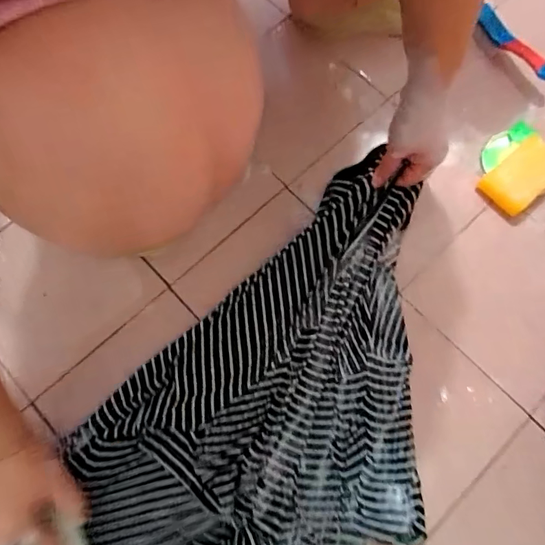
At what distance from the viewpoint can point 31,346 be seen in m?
0.467

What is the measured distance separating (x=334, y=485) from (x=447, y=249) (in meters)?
0.319

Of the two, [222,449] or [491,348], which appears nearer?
[222,449]

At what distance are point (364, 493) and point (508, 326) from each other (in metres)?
0.266

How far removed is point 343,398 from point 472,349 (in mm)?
169

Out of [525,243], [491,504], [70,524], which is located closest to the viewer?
[70,524]

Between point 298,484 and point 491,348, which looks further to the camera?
point 491,348

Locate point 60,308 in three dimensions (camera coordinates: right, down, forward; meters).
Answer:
(-0.262, 0.046, 0.499)

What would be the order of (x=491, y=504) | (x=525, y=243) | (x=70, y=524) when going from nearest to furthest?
(x=70, y=524) → (x=491, y=504) → (x=525, y=243)

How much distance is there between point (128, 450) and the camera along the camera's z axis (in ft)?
1.424

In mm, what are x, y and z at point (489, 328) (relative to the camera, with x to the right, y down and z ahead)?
(265, 71, 493)

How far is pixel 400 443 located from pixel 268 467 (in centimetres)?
15.0

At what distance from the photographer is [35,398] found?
1.479ft

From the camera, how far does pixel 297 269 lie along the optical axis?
0.489 m

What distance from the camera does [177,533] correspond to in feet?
1.319

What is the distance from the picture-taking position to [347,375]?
0.463m

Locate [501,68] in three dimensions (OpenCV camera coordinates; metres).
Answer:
(0.330, -0.291, 0.615)

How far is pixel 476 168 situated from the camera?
1.854ft

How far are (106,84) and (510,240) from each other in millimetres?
507

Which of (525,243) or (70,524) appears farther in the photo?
(525,243)

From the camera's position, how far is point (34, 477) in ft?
1.273

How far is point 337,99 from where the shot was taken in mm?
597

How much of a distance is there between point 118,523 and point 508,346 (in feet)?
1.577
